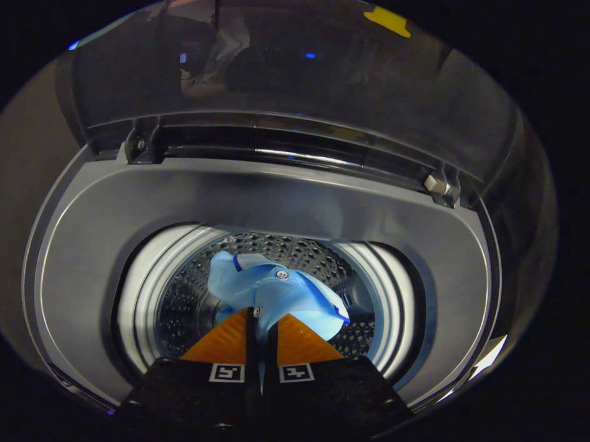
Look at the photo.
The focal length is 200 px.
1. Looking from the camera, how much further away is the spot at pixel (351, 166) than the spot at pixel (226, 343)?
[A] 15 centimetres
[B] 6 centimetres
[C] 9 centimetres
B
2. distance from camera to the spot at pixel (309, 340)?
[A] 43 centimetres
[B] 20 centimetres
[C] 9 centimetres
[D] 95 centimetres
C
3. i need the depth for the spot at pixel (220, 333)
[A] 17 centimetres
[B] 9 centimetres
B
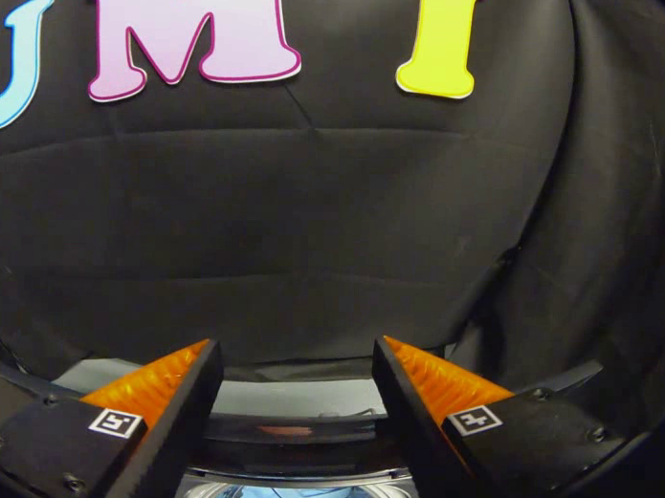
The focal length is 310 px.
4. Looking from the camera, how much further away is the spot at pixel (164, 281) than the spot at pixel (99, 78)?
[A] 4 centimetres
[B] 8 centimetres
[C] 16 centimetres
[D] 29 centimetres
D
5. distance from camera to the spot at pixel (350, 80)?
[A] 42 centimetres
[B] 26 centimetres
[C] 10 centimetres
[D] 17 centimetres
A
6. i need the depth for the spot at pixel (240, 198)
[A] 28 centimetres
[B] 100 centimetres
[C] 15 centimetres
[D] 53 centimetres
D
